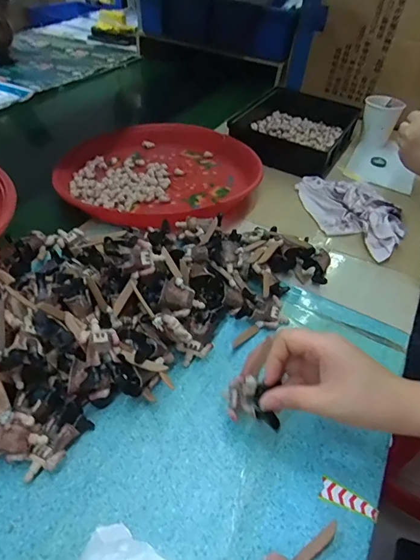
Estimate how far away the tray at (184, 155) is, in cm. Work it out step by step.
Endpoints: (51, 175), (263, 175)
Physical size ≈ 34.6 cm
Size in the image = 263 - 51 = 212 px
Focal length ≈ 400 px
Depth = focal length · physical size / size in the image = 400 · 34.6 / 212 = 65.3 cm
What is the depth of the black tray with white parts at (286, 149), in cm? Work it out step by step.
Endpoints: (231, 119), (344, 151)
Physical size ≈ 22.8 cm
Size in the image = √((344 - 231)² + (151 - 119)²) = 117 px
Depth = focal length · physical size / size in the image = 400 · 22.8 / 117 = 77.9 cm
